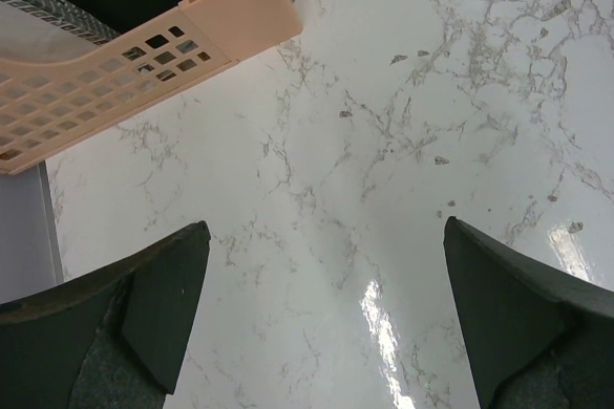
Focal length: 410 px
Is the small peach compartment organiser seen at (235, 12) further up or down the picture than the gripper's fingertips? In the picture, the small peach compartment organiser seen at (235, 12) appears further up.
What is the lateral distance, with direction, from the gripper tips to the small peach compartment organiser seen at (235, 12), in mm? 67 millimetres to the left or so.
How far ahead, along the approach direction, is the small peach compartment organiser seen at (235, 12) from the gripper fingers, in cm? Close to 20.8 centimetres.
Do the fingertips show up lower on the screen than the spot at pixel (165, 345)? No.
